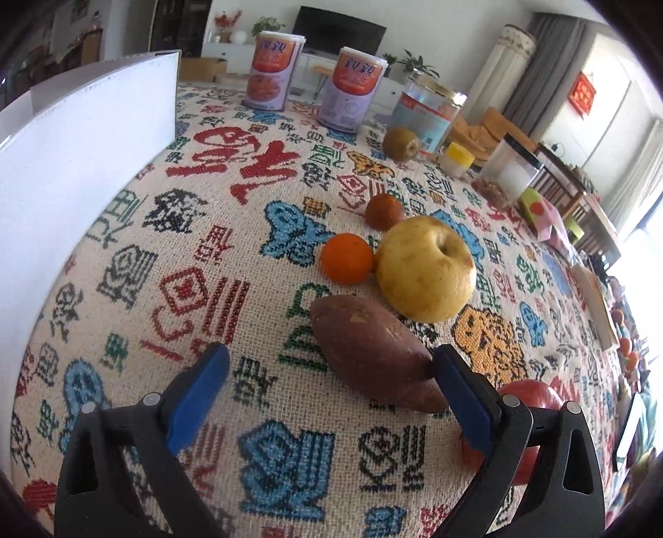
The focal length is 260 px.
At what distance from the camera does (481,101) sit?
175.4 cm

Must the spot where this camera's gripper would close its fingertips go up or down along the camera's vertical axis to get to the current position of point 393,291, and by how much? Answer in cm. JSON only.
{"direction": "up", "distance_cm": 2.5}

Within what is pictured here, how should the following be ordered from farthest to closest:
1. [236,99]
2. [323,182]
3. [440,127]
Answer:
[236,99], [440,127], [323,182]

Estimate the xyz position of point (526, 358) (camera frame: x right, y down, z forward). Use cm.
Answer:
(18.1, 7.7, 17.3)

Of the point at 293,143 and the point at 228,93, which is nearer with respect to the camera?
the point at 293,143

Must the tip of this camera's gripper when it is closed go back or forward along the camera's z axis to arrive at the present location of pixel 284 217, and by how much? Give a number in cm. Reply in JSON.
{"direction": "forward", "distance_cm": 5.2}

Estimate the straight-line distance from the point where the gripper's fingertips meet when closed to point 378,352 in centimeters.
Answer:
3.2

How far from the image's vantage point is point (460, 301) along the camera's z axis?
13.5 centimetres

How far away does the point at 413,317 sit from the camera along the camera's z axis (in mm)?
148

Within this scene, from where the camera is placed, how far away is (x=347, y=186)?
23.2 centimetres

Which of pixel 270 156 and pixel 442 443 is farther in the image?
pixel 270 156

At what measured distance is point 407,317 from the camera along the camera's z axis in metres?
0.15

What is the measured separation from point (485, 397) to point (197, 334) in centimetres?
13.1

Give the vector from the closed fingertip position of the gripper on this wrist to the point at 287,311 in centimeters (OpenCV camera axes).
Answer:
(-2.2, -1.4, 1.0)

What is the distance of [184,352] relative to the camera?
0.11 meters

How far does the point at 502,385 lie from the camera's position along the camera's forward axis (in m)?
0.15

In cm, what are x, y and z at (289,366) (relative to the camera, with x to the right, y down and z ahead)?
(-2.0, 4.7, 12.2)

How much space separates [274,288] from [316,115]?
0.31 m

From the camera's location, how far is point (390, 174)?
0.28 m

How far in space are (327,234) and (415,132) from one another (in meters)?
0.23

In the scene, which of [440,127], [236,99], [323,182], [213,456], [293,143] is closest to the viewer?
[213,456]

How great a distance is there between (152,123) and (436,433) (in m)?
0.31

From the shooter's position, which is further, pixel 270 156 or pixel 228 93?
pixel 228 93

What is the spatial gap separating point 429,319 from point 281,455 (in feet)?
0.37

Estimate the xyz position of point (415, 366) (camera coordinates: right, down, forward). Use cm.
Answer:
(4.0, 4.3, 10.8)

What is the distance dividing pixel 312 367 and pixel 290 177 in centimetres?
16.4

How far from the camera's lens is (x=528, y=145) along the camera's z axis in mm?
1444
